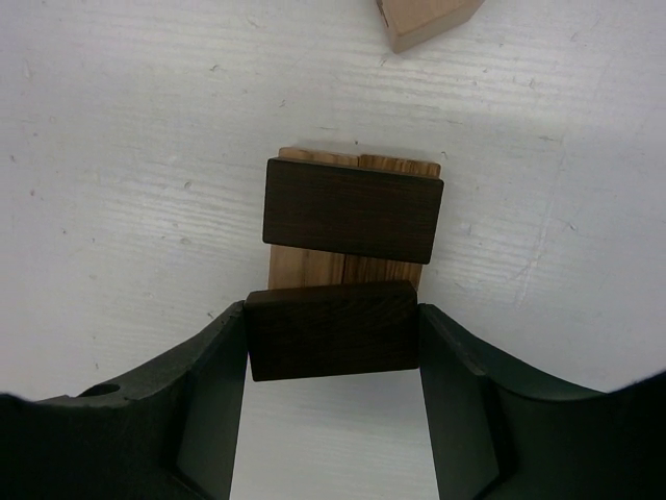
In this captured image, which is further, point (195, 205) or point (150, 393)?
point (195, 205)

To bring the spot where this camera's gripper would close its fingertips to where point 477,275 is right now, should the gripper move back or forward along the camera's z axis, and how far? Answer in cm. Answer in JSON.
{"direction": "forward", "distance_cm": 2.0}

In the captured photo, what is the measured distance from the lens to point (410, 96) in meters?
0.153

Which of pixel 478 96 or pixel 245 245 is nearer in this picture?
pixel 478 96

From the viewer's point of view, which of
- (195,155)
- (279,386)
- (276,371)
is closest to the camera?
(276,371)

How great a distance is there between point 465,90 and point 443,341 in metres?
0.095

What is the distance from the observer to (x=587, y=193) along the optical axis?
0.156 meters

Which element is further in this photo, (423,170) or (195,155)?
(195,155)

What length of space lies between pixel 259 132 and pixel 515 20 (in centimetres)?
10.2

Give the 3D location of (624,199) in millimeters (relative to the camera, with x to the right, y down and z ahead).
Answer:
(109, -22, 156)

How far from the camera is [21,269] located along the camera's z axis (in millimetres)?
187

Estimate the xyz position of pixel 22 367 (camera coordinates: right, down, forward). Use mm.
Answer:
(-160, 56, 203)

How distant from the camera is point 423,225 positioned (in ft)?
0.448

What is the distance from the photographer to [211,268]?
17.9 cm

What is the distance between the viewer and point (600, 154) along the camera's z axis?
15.2 centimetres

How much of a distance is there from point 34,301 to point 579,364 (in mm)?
250

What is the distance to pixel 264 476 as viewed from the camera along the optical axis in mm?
208

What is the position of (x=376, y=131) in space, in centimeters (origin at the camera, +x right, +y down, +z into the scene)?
(1.3, -4.8, 15.7)

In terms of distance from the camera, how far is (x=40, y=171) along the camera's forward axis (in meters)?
0.173

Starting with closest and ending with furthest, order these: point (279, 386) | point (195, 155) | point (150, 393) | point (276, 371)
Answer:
point (150, 393) < point (276, 371) < point (195, 155) < point (279, 386)

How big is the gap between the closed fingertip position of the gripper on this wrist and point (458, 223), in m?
0.059

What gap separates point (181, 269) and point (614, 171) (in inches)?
7.09

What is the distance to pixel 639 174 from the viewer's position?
0.153 meters

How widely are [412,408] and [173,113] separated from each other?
165mm

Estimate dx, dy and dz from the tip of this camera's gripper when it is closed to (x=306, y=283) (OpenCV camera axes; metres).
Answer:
(-0.012, -0.008, 0.006)

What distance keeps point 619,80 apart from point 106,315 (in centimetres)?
23.3

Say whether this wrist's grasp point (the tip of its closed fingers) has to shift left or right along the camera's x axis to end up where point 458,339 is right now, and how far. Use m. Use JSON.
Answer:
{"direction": "right", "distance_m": 0.032}
